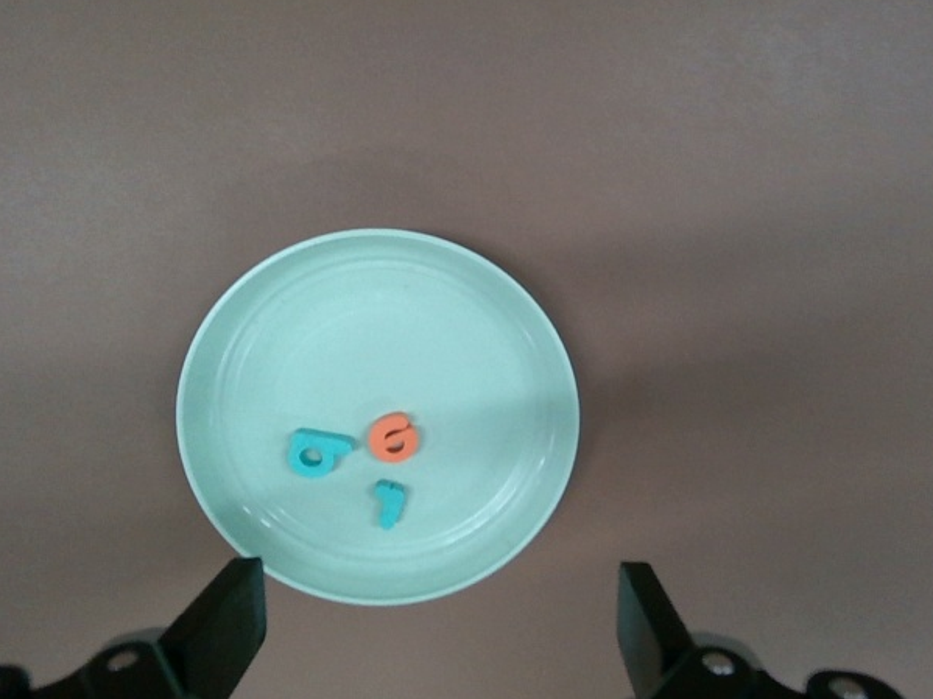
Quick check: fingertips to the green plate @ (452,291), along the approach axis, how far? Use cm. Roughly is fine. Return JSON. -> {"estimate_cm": 15}
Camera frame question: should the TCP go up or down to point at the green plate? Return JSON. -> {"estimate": "up"}
